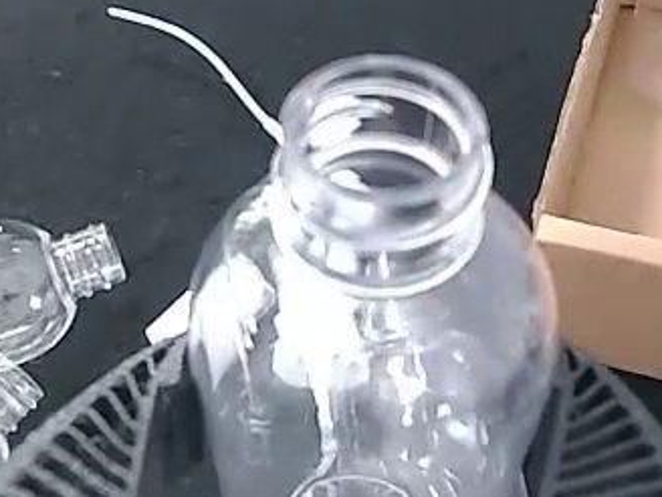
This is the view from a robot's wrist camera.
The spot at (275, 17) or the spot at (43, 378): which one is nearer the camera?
spot at (43, 378)
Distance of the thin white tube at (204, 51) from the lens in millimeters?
308
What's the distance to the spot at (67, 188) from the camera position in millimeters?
296
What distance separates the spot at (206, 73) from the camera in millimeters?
314
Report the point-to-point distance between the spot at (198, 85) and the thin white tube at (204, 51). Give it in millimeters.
12
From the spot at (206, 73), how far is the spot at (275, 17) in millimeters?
39
